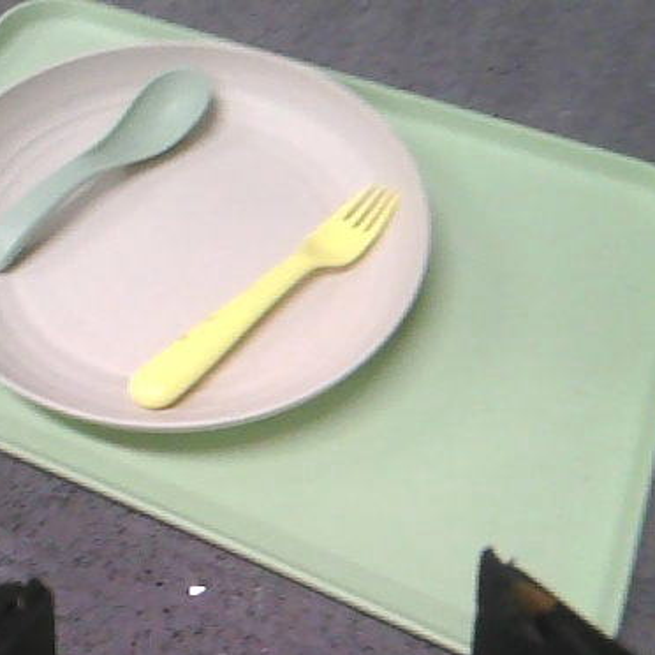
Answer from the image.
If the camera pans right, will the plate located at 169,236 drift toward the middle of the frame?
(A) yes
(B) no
(B)
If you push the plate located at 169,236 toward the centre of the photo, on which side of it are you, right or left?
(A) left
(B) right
(A)
